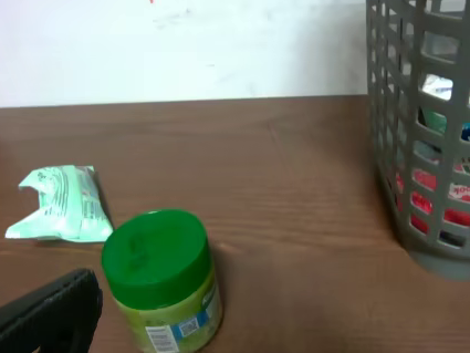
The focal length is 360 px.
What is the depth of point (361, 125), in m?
0.530
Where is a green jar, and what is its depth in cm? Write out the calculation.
Pixel: (155, 258)
Edges: (114, 297), (213, 272)
Size in pixels = √((213 − 114)² + (297 − 272)²) = 102 px
Actual size ≈ 6.0 cm
Distance = focal length × actual size / size in pixels = 360 × 6.0 / 102 = 21.2 cm
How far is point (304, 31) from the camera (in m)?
0.572
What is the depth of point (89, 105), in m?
0.644
